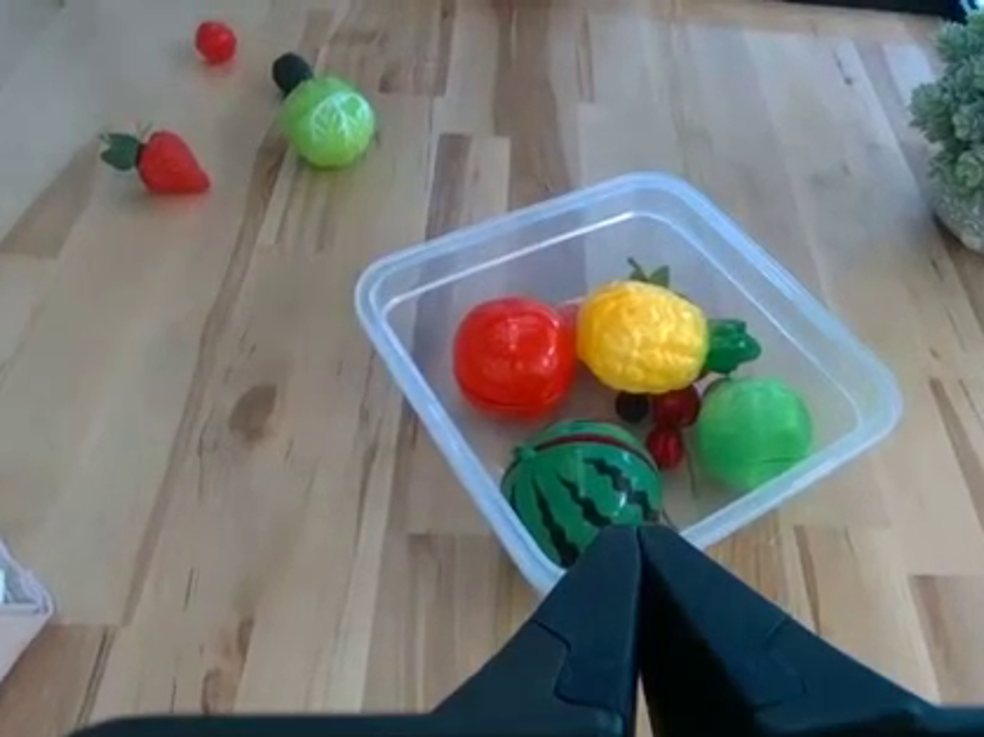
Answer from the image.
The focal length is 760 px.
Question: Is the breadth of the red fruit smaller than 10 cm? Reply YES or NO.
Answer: YES.

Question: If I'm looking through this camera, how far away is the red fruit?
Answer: 33.9 cm.

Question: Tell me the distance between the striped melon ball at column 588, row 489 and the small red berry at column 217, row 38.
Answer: 45.3 cm.

